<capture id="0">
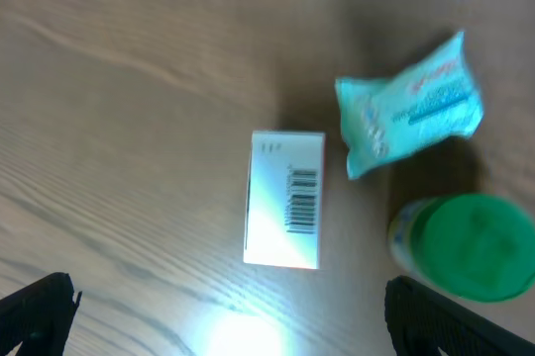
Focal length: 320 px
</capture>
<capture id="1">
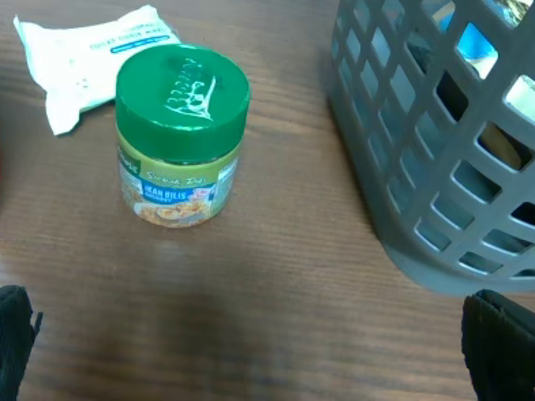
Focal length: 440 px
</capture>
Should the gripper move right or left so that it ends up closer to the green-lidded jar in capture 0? right
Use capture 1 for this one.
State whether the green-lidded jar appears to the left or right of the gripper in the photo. left
